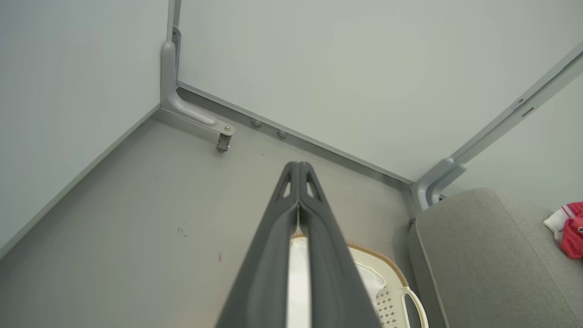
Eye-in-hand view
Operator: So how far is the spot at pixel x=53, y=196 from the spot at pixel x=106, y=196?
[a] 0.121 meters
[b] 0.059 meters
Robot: a
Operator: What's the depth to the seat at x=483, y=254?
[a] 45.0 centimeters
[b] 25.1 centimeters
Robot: a
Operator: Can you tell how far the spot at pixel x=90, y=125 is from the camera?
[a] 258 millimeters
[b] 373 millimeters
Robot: b
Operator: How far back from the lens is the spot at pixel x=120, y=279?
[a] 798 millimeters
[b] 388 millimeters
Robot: b
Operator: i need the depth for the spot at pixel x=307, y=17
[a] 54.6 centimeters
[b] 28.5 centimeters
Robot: a
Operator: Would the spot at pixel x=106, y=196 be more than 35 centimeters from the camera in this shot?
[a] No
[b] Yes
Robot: b
